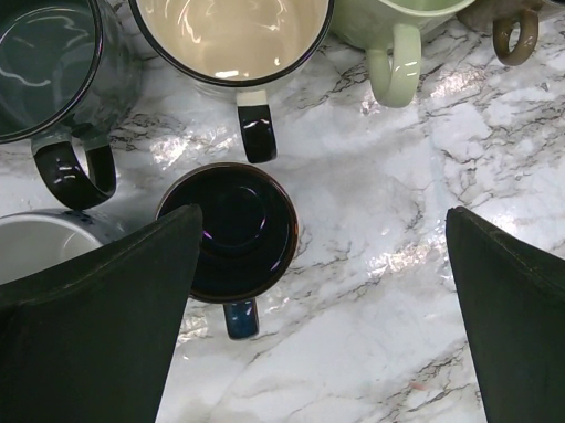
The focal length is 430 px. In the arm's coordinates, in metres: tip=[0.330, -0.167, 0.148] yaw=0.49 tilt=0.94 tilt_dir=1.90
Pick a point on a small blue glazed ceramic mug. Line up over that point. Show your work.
Small blue glazed ceramic mug: pixel (251, 224)
Going straight down, the gripper lands at: (289, 202)
Offset right in the image ≈ -0.024 m
Offset up in the image ≈ -0.012 m
Image right, in the arm's axes = (cos(yaw), sin(yaw)) = (cos(0.49), sin(0.49)) = (0.882, 0.471)
Image up, in the arm's axes = (-sin(yaw), cos(yaw)) = (-0.471, 0.882)
Move = offset right · image right + offset up · image up = -0.024 · (0.882, 0.471) + (-0.012) · (-0.471, 0.882) = (-0.016, -0.022) m
Goal = tip + move = (0.330, -0.167) + (-0.016, -0.022) = (0.314, -0.189) m
Distance to move = √((-0.016)² + (-0.022)²) = 0.027 m
Lined up to begin with (within 0.02 m)? 0.027 ≥ 0.02, so no
